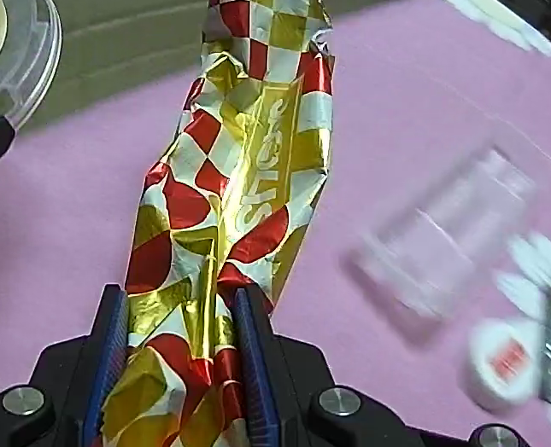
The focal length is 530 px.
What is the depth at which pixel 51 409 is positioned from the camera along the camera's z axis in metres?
0.073

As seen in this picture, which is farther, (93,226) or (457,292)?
(457,292)

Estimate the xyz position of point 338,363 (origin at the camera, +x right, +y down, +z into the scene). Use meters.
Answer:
(0.025, 0.053, 0.196)

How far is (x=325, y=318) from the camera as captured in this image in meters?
0.207

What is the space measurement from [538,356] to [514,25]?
418 millimetres

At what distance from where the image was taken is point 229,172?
149mm

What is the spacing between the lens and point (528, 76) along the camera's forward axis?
432 mm

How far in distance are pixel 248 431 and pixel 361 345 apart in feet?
0.380

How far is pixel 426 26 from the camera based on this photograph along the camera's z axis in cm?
42.2

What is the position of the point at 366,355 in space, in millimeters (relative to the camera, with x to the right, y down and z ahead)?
(37, 52, 202)

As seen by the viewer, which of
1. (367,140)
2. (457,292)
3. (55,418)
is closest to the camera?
(55,418)

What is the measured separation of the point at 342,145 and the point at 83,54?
1.106 ft

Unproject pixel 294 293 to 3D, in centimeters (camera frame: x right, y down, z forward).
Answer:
(0.8, 2.8, 20.9)

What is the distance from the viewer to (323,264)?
0.222 metres

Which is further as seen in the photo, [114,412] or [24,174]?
[24,174]

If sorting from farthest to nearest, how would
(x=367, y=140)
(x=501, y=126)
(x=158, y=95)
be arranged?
(x=501, y=126), (x=367, y=140), (x=158, y=95)

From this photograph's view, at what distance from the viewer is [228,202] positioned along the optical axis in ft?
0.474

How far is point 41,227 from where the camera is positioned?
0.189 m

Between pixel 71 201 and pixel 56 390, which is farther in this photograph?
pixel 71 201

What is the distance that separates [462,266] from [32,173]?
204 millimetres

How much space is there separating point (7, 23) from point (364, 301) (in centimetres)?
17.0

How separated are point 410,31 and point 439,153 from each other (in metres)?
0.150

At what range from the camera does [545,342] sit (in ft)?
0.780
